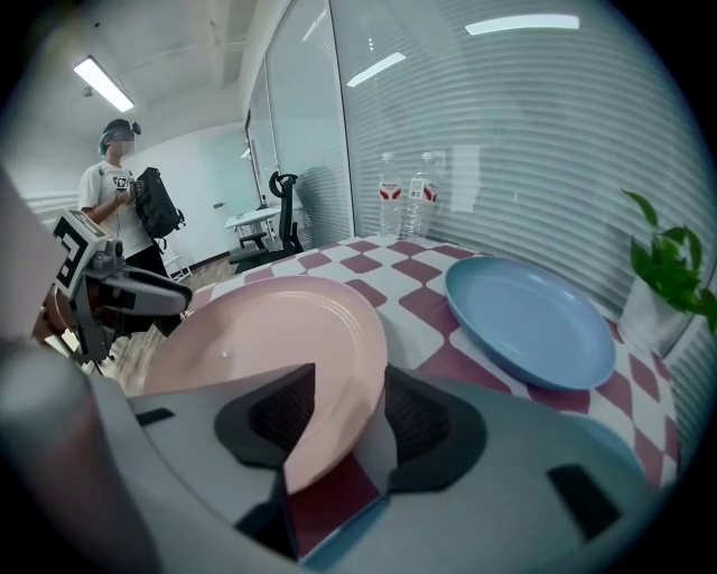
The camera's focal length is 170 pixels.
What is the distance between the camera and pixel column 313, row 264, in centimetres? That's 36.5 cm.
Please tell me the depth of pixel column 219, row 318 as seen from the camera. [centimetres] I'd say 17.5 cm.
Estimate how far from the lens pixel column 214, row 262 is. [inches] It's about 110.1 in away.
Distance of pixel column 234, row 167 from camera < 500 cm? yes
